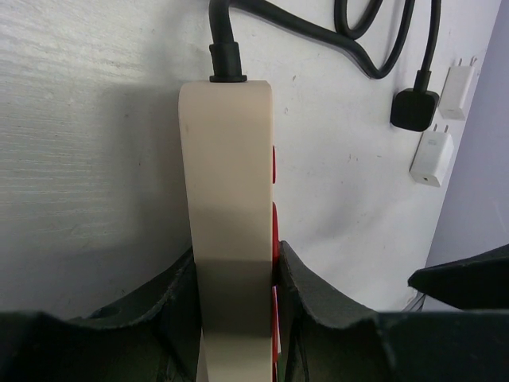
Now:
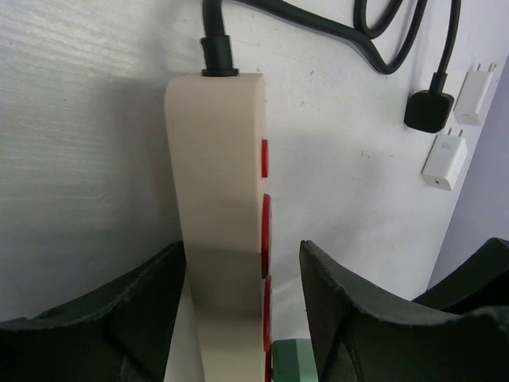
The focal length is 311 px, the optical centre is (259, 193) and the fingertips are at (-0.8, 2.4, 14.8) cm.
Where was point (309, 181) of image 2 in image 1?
[298, 189]
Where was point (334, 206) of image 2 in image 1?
[324, 211]
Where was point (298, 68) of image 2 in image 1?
[279, 73]
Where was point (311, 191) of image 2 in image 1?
[300, 198]
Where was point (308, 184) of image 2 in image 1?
[296, 191]
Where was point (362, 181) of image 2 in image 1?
[351, 184]
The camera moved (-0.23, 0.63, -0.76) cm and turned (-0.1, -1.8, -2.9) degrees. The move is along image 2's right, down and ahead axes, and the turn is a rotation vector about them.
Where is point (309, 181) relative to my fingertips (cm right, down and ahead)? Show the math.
Match in image 1: (298, 189)
Lens distortion: small, but the point shifts too little to triangulate reliably
Depth by eye ~ 21.4 cm
Right of the camera = (x - centre x) * depth / focal length = (309 - 259) * 21.4 / 311 = 3.4 cm
Down from the camera = (y - centre y) * depth / focal length = (181 - 193) * 21.4 / 311 = -0.8 cm
From the fingertips = (right, down, depth) - fingertips = (3.4, -0.8, 21.4) - (-0.8, 2.4, 14.8) = (4.2, -3.2, 6.6) cm
Is that point where the fingertips would close? no
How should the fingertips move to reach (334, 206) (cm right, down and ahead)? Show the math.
Match in image 1: (324, 211)
Lens distortion: small
With the camera's turn undone = (324, 211) rotated by (0.1, 1.8, 2.9) degrees = (333, 214)
Disparity in y = 214 - 206 = 8 px, too small to triangulate
Depth by eye ~ 24.9 cm
Right of the camera = (x - centre x) * depth / focal length = (334 - 259) * 24.9 / 311 = 6.0 cm
Down from the camera = (y - centre y) * depth / focal length = (206 - 193) * 24.9 / 311 = 1.0 cm
From the fingertips = (right, down, depth) - fingertips = (6.0, 1.0, 24.9) - (-0.8, 2.4, 14.8) = (6.8, -1.4, 10.1) cm
Is that point where the fingertips would close? no
